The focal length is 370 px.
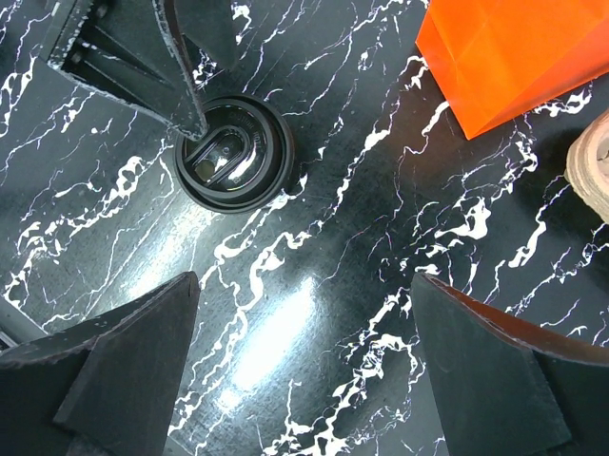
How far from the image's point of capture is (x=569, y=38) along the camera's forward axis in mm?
198

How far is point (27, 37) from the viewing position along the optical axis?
0.398 metres

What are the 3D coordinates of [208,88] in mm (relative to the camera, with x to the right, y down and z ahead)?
(-102, -147, 380)

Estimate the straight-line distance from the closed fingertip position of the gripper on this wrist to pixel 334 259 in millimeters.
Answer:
215

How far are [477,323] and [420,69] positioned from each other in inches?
13.25

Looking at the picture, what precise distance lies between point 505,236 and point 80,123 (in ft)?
1.461

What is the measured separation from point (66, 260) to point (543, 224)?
1.564ft

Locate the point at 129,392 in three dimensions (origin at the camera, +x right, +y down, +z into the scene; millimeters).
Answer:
(-44, 40, 91)

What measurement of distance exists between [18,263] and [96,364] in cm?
40.5

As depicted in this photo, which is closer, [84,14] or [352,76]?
[84,14]

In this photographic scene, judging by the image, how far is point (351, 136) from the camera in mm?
367

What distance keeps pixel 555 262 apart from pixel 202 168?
0.327 metres

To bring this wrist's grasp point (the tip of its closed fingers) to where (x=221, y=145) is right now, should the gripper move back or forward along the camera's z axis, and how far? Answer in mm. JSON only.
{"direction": "forward", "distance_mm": 114}

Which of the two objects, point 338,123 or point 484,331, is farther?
point 338,123

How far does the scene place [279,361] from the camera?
36.2 cm

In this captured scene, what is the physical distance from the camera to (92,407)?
7.6 centimetres

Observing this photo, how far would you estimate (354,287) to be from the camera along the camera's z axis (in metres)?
0.360

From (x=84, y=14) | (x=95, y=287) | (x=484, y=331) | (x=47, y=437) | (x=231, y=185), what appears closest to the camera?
(x=47, y=437)

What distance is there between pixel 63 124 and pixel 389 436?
0.458 m

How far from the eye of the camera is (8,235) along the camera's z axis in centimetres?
38.9

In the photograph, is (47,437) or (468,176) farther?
(468,176)

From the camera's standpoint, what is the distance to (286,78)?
14.75 inches

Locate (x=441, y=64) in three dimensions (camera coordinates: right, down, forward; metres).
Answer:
(0.120, -0.152, 0.335)

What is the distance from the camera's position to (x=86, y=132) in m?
0.388

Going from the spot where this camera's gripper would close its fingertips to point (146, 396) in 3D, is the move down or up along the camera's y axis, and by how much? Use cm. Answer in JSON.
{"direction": "down", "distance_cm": 2.5}

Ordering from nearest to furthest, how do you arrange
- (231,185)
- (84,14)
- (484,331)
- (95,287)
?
(484,331) → (84,14) → (231,185) → (95,287)

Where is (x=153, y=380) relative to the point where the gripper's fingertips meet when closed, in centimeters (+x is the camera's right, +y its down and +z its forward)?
(-4.2, 2.3, -4.5)
